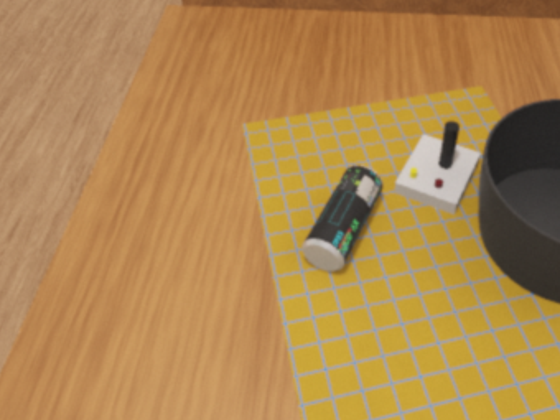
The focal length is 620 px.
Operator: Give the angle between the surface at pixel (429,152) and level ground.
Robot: 1 deg
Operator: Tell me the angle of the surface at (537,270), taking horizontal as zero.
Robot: 83 deg
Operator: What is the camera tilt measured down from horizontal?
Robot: 50 deg
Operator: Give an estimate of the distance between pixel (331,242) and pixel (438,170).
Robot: 20 centimeters
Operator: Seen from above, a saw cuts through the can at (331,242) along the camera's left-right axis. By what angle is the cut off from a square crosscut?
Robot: 32 deg
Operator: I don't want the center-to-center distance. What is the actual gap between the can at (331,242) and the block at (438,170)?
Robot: 2 centimeters
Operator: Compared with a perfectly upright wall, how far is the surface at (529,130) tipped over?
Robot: 5 deg
